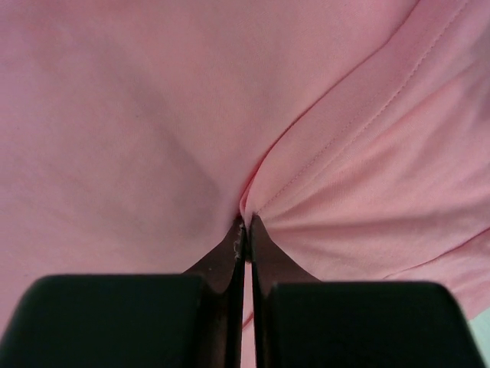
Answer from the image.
Input: Right or left: which way to slide the gripper toward the pink cloth at pixel (157, 118)?
A) right
B) left
Output: B) left
Input: From the fingertips, how far forward (along the gripper axis) is the pink cloth at pixel (157, 118)?
A) 1 inch
B) 2 inches
Output: A) 1 inch
